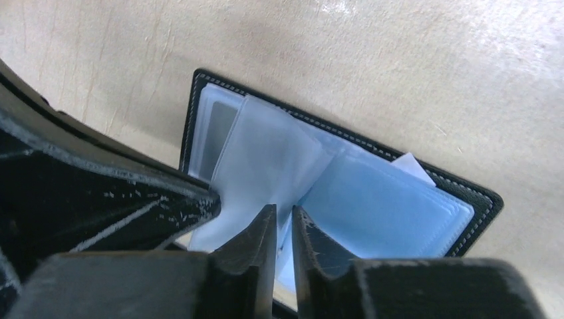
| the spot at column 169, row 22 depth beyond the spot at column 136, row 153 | 0.03 meters. |
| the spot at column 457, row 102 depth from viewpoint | 0.12 meters. |
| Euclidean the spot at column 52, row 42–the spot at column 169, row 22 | 0.10 meters. |
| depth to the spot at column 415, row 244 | 0.14 meters. |
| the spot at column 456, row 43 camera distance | 0.11 meters. |
